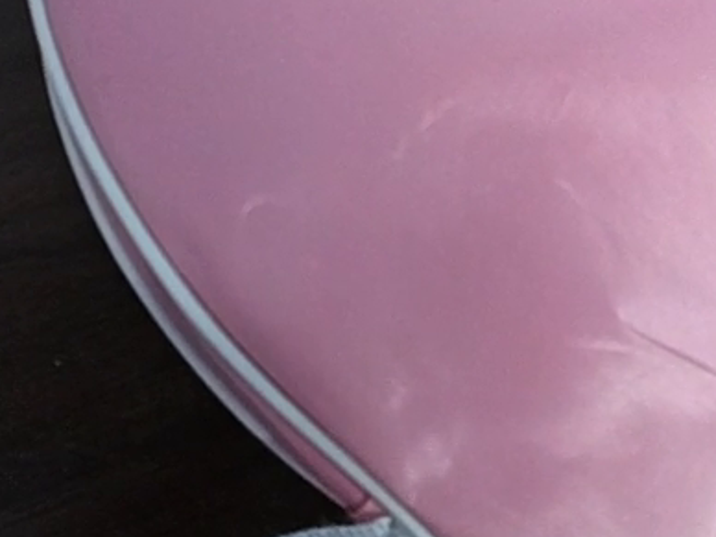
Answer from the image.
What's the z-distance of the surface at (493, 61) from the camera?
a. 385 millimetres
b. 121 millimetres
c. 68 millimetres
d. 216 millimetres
b
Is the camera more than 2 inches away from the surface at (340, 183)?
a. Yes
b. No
a
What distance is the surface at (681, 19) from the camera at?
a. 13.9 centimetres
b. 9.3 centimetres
a
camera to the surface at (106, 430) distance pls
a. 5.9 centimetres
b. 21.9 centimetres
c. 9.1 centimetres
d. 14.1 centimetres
c
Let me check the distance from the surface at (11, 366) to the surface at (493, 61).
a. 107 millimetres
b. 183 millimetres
a
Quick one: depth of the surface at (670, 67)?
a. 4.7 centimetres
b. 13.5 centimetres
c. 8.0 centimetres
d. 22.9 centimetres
b
